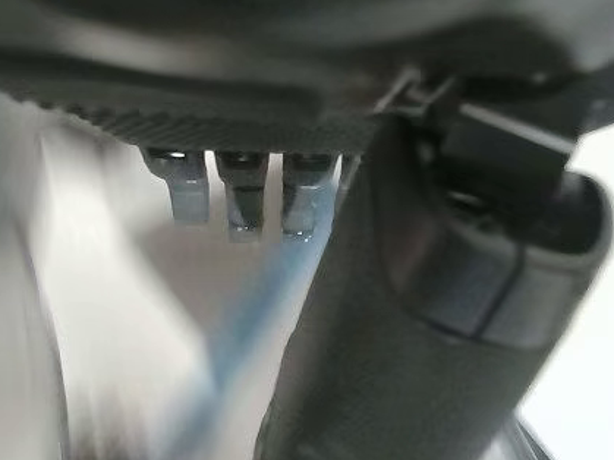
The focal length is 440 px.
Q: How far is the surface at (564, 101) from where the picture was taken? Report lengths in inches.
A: Looks like 2.0 inches.
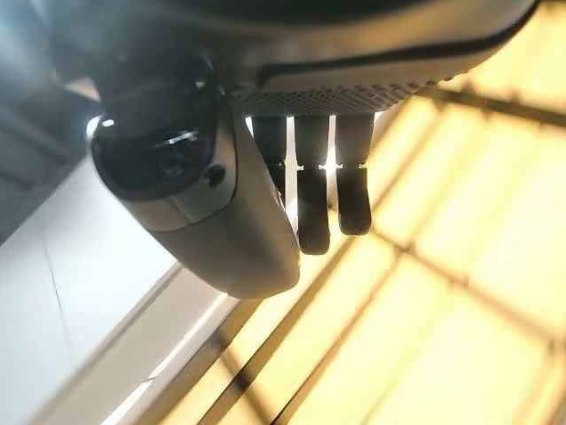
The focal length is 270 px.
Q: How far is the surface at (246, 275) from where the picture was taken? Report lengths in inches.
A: Looks like 3.1 inches.
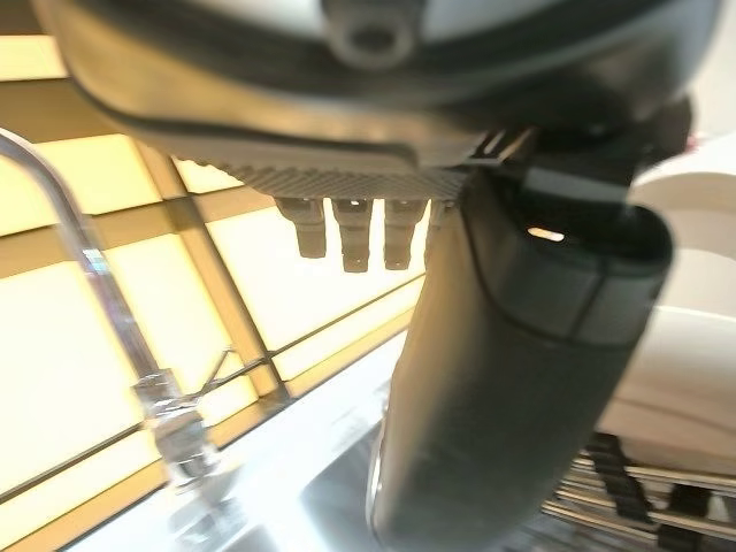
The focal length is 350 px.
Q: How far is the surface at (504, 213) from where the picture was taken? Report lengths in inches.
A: Looks like 2.2 inches.
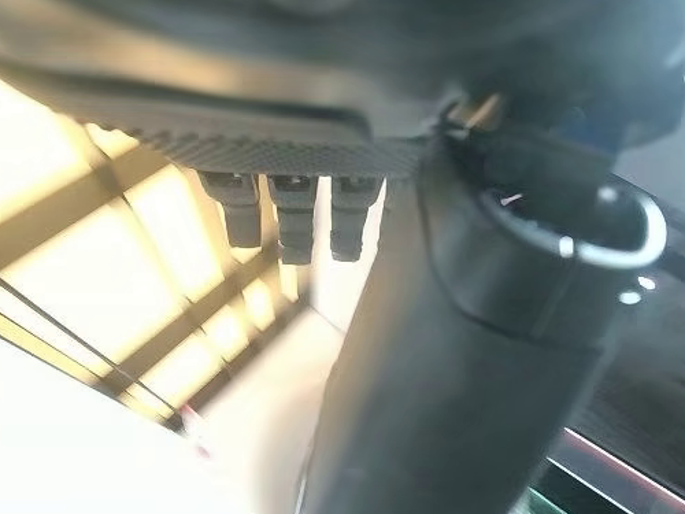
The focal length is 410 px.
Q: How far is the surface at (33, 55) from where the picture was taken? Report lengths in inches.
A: Looks like 2.2 inches.
